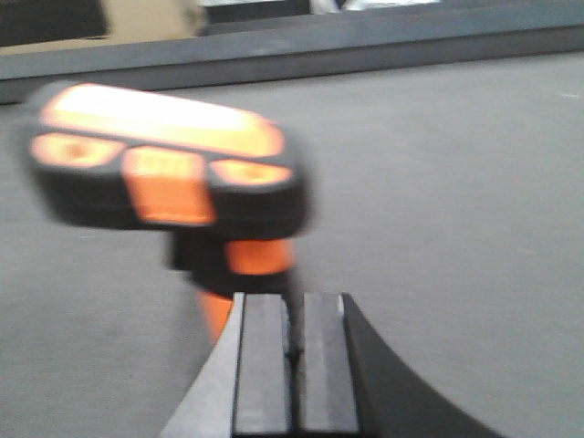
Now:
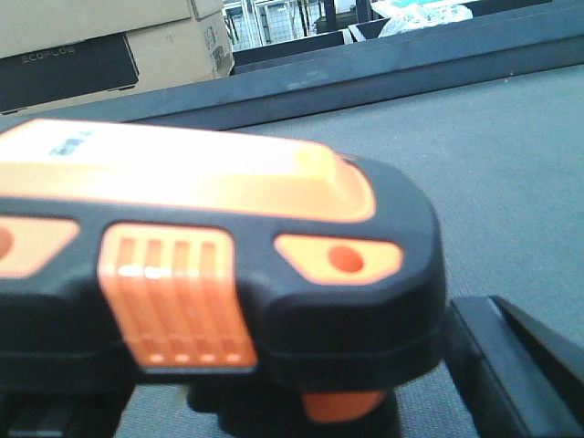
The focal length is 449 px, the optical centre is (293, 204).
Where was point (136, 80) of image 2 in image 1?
[108, 32]
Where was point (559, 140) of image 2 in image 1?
[474, 122]
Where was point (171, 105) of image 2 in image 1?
[142, 59]
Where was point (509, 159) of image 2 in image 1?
[431, 135]
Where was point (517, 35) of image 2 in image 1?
[460, 25]
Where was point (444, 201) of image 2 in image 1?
[372, 165]
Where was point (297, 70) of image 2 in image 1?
[263, 38]
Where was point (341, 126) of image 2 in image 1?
[299, 94]
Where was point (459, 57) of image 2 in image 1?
[408, 41]
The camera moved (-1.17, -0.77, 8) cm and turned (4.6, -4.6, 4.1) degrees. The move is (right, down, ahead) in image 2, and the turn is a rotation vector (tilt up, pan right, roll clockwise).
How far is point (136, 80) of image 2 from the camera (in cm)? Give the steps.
Same point in image 1: (108, 32)
Lens distortion: small
With the camera's turn undone = (108, 32) rotated by (-4.6, 4.6, -4.1) degrees = (143, 88)
Parallax in y = 88 - 80 = 8 px, too small to triangulate
Depth by eye ≈ 70.5 cm
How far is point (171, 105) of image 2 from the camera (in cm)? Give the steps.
Same point in image 1: (142, 59)
Lens distortion: small
With the camera's turn undone = (142, 59) rotated by (-4.6, 4.6, -4.1) degrees = (176, 110)
Parallax in x = 176 - 171 = 5 px, too small to triangulate
Depth by eye ≈ 68.2 cm
